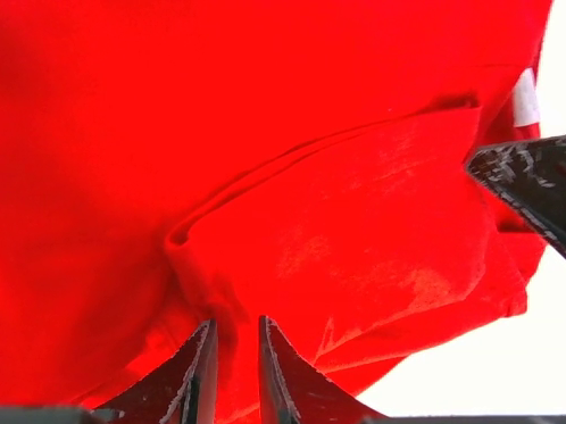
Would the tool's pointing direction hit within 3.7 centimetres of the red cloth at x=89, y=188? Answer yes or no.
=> No
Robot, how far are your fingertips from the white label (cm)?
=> 17.9 centimetres from the fingertips.
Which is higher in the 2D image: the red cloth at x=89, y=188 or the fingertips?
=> In the 2D image, the red cloth at x=89, y=188 appears higher than the fingertips.
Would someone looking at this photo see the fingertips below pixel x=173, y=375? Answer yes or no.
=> No.
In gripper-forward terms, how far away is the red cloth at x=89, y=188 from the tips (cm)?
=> Looks like 1.9 centimetres.
